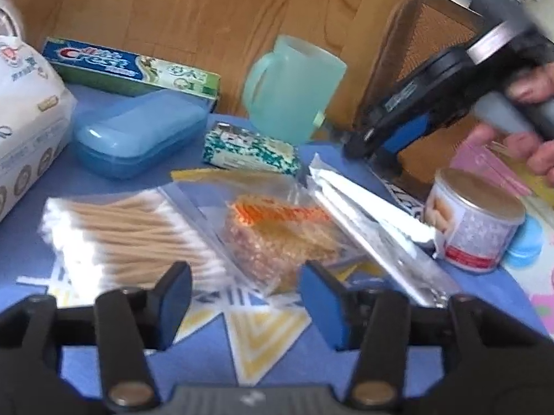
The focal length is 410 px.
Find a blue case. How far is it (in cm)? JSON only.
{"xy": [138, 131], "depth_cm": 25.9}
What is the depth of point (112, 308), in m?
0.086
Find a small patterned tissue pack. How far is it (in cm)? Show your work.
Pixel: (248, 150)
Edges: (204, 140), (299, 164)
Span in the image = sqrt((299 - 204)^2 + (164 - 140)^2) = 98 px
Physical span: about 7.4 cm
Distance from the camera = focal length * physical span / span in the image = 410 * 7.4 / 98 = 31.0 cm
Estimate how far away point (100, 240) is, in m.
0.164
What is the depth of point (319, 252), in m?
0.210
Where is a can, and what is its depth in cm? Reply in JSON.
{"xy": [474, 221], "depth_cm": 27.1}
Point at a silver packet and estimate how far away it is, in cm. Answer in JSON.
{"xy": [375, 225], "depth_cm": 23.2}
